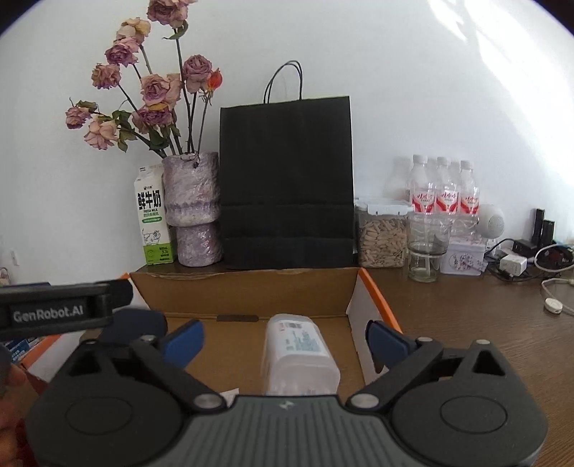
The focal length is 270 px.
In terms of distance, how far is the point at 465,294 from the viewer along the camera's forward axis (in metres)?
0.379

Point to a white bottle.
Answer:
(300, 356)

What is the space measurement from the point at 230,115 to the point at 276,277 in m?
0.340

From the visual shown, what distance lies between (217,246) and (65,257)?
738 mm

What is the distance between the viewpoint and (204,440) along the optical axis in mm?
42

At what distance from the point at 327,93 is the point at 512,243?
0.601m

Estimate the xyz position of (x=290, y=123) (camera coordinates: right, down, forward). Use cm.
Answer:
(0.5, -25.0, 44.9)

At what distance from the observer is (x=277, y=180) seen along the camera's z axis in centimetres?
48.2

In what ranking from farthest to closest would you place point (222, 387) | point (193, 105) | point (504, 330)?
point (193, 105), point (504, 330), point (222, 387)

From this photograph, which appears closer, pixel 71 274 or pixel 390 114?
pixel 390 114

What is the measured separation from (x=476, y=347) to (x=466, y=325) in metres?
0.295

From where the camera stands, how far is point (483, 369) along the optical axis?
0.068 meters

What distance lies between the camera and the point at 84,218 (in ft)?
2.294

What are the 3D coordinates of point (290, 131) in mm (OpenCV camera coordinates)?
(5, -236, 453)

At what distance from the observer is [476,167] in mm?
497

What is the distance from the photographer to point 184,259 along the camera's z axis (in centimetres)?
56.6

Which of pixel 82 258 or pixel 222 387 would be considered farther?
pixel 82 258

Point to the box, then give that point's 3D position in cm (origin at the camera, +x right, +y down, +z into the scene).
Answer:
[244, 287], at (-5.6, 3.7, 34.2)

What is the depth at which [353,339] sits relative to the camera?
299 millimetres
